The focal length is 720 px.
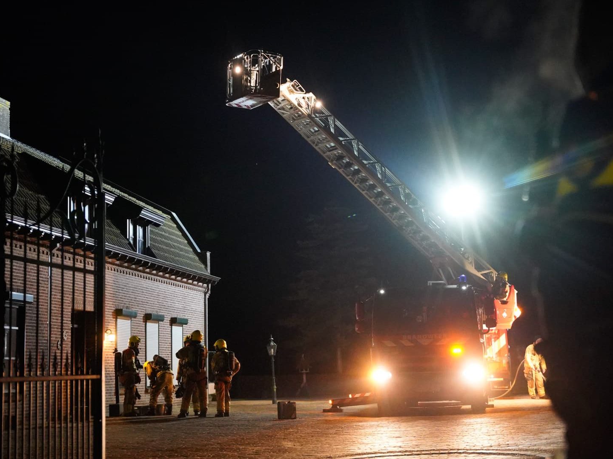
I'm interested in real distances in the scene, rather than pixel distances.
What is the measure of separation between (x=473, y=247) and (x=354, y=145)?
218 inches

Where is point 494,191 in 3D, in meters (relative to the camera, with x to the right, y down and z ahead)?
(0.82, -0.17, 3.19)

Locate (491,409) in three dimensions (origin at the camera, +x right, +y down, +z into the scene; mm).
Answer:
(4317, 4193, 17030)

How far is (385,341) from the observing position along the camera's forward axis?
16201 millimetres

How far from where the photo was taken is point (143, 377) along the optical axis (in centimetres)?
2337

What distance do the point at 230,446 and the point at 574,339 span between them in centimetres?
904

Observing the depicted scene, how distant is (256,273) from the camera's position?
52142mm

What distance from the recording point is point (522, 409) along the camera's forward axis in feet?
53.1

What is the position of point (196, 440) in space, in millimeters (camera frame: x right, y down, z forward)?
(-1681, 3248, 11008)

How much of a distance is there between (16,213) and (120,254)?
5.66 meters

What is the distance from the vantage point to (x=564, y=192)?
1.68 metres

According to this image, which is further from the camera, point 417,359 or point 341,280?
point 341,280

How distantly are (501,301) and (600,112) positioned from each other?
12.3 metres

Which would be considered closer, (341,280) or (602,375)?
(602,375)

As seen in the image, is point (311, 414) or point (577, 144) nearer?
point (577, 144)

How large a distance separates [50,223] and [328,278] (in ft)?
132

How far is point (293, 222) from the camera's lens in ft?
167

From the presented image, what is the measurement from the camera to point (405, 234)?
2130 cm

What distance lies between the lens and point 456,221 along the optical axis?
827 inches

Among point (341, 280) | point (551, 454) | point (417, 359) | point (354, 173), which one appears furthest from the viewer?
point (341, 280)

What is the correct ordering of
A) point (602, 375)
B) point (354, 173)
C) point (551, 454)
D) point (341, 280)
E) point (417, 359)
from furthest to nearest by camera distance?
point (341, 280) > point (354, 173) > point (417, 359) > point (551, 454) > point (602, 375)

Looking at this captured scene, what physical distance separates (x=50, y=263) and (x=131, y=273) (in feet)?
56.8

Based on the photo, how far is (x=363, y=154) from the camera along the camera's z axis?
1908cm
